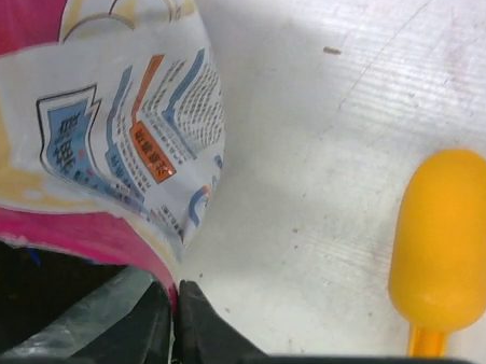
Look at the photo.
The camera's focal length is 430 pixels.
Tell the distance of the fingers tips to the yellow-orange scoop. Tell me briefly. My estimate: 7.8 in.
